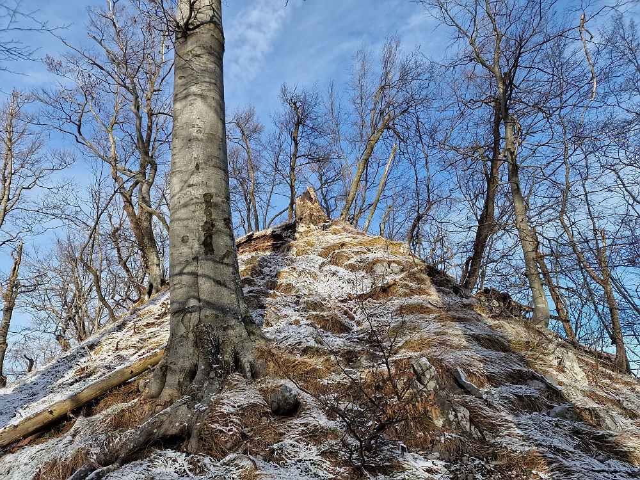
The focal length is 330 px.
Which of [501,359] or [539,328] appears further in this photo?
[539,328]

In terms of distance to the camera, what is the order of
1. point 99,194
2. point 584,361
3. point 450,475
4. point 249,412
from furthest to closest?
1. point 99,194
2. point 584,361
3. point 249,412
4. point 450,475

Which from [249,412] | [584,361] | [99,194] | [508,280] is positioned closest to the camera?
[249,412]

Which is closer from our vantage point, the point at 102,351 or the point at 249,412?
the point at 249,412

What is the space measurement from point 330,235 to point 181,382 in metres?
5.00

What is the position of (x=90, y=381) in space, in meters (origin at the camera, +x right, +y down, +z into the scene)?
(-2.26, 1.39, 3.22)

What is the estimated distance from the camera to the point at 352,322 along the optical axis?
4.04 metres

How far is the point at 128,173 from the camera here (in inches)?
251

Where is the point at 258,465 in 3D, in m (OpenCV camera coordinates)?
(-0.33, 1.22, 1.76)

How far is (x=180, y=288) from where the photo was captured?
281cm

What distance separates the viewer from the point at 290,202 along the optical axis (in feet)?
50.6

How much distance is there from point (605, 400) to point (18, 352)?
21108 mm

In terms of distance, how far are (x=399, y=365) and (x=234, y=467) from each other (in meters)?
1.56

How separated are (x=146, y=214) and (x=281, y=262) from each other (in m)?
3.79

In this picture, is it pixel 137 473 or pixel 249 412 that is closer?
pixel 137 473

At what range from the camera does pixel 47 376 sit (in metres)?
3.70

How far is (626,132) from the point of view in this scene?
5152mm

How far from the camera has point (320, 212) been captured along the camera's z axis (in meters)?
7.89

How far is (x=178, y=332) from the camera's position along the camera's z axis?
8.79ft

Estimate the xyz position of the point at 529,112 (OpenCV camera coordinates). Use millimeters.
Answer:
(3507, -2136, 5461)

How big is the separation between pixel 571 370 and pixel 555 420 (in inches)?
46.0

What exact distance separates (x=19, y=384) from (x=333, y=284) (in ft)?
13.1

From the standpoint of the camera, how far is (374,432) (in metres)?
1.81
